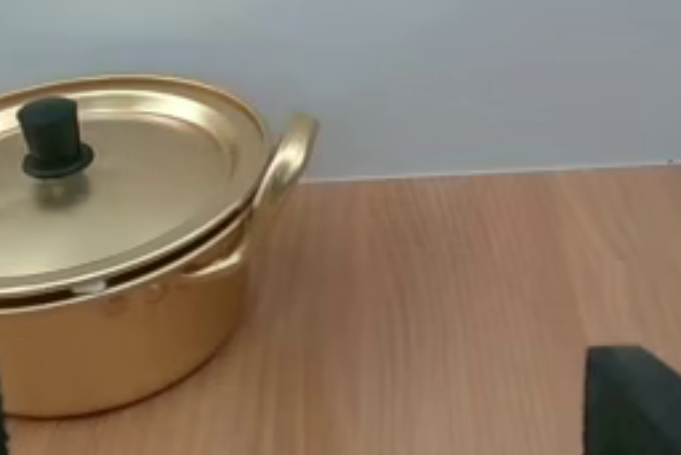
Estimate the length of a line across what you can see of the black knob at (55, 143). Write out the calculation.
Actual size ≈ 3.2 cm
Endpoints: (50, 98), (59, 180)
Size in pixels = √((59 − 50)² + (180 − 98)²) = 82 px
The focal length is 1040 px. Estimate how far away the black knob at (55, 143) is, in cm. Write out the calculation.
Distance from the camera = focal length × actual size ÷ size in pixels = 1040 × 3.2 ÷ 82 = 40.6 cm
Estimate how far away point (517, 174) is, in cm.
53.2
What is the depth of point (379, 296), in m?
0.45
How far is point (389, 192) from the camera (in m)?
0.52
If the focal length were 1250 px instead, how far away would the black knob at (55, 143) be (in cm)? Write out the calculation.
Distance from the camera = focal length × actual size ÷ size in pixels = 1250 × 3.2 ÷ 82 = 48.8 cm
